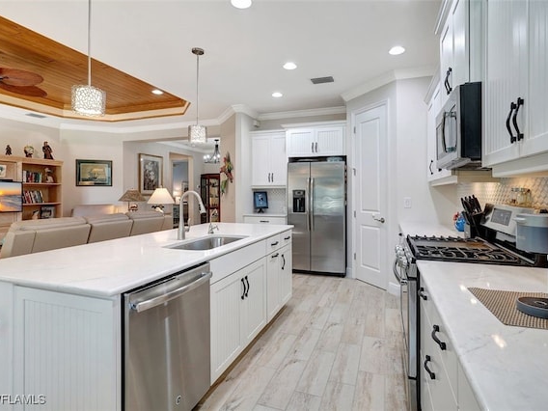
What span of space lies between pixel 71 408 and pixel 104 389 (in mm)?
213

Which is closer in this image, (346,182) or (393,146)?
(393,146)

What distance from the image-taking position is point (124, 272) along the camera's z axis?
55.0 inches

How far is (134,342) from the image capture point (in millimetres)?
1260

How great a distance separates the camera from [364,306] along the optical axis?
3242 millimetres

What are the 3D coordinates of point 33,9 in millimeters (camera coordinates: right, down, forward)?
(-1976, -1618, 2480)

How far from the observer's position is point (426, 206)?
3484 mm

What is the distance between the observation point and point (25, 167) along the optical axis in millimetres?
5513

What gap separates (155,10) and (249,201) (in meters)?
3.28

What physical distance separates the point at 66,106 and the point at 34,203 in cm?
192

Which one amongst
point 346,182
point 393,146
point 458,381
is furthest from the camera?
point 346,182

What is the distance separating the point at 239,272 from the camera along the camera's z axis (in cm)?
211

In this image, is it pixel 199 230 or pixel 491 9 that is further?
pixel 199 230

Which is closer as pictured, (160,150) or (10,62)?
(10,62)

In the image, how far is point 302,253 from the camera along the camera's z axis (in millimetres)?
4635

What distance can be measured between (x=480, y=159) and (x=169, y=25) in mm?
2747

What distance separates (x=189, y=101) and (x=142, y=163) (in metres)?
3.00

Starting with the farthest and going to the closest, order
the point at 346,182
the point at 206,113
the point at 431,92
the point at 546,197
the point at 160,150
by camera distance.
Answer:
the point at 160,150 → the point at 206,113 → the point at 346,182 → the point at 431,92 → the point at 546,197

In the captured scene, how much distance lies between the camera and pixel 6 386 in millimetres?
1394

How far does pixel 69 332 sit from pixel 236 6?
8.19 feet

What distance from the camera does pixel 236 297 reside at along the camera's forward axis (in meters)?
2.08

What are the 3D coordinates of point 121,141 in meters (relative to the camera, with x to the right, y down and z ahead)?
(-3.43, -1.45, 6.69)

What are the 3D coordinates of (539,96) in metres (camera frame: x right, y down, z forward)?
(0.87, -0.36, 0.91)
